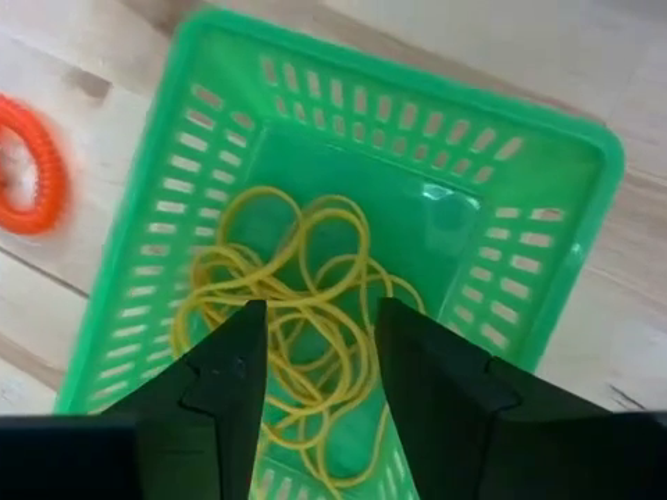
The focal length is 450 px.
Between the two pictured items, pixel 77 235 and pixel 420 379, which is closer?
pixel 420 379

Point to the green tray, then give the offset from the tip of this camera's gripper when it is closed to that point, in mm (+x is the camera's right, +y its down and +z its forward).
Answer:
(403, 90), offset (18, -57, 4)

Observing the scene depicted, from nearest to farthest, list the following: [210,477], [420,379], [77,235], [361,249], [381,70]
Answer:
[210,477] → [420,379] → [381,70] → [361,249] → [77,235]

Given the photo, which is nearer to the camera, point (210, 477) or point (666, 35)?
point (210, 477)

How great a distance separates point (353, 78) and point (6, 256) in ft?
0.59

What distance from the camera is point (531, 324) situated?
0.370 feet

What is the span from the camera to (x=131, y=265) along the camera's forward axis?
0.415 ft

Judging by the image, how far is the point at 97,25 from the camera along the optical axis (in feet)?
0.60

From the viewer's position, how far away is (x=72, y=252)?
0.623 feet

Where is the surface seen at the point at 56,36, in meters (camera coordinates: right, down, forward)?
(-0.122, -0.094, 0.186)

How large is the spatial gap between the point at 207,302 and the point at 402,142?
3.43 inches

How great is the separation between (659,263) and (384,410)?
4.21 inches

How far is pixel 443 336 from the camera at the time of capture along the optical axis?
0.09m

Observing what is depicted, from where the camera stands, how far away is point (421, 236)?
0.542 feet

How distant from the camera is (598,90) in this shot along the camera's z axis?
170 millimetres

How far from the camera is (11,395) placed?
192mm

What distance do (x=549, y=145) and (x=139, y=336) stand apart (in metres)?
0.13

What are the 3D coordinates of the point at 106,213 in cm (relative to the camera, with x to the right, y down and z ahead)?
(-9.8, -1.6, 18.7)
